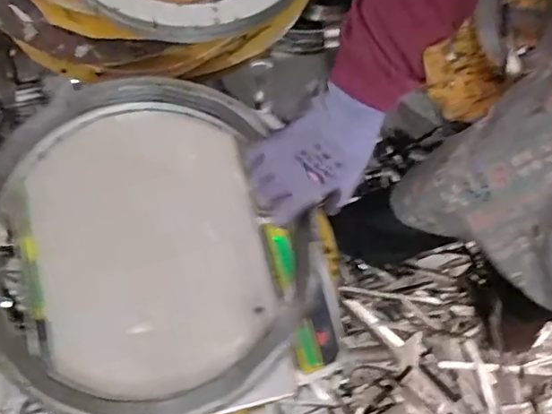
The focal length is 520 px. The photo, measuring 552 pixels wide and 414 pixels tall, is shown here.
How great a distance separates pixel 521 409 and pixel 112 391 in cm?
86.4

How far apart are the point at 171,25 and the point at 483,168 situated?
15.37 inches

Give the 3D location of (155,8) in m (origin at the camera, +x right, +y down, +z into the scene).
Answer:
(-0.136, -0.223, 0.589)

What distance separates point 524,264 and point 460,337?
464 mm

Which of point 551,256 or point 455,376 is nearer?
point 551,256

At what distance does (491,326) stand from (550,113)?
0.668 metres

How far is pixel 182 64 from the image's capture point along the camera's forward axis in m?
0.670

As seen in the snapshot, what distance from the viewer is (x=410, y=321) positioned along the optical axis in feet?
3.489

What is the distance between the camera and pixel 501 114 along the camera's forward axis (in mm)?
590

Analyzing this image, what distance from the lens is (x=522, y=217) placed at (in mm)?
621

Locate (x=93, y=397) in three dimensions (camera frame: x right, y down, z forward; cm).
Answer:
(-18.1, 18.9, 50.0)

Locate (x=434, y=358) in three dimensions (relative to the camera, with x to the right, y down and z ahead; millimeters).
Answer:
(317, 306, 1044)

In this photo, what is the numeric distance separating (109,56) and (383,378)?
0.777 meters

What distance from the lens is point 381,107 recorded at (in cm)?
47.7

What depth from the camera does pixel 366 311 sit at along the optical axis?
1066 millimetres

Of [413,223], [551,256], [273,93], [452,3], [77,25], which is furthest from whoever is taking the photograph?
[273,93]

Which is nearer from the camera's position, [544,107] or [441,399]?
[544,107]

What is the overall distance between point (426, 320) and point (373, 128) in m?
0.690

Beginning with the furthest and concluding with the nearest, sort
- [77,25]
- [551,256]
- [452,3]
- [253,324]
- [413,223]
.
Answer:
[413,223], [77,25], [551,256], [253,324], [452,3]

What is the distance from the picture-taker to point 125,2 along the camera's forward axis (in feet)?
1.927

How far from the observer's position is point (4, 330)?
0.514m

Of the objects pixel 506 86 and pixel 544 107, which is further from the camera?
pixel 506 86

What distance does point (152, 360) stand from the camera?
1.691 ft
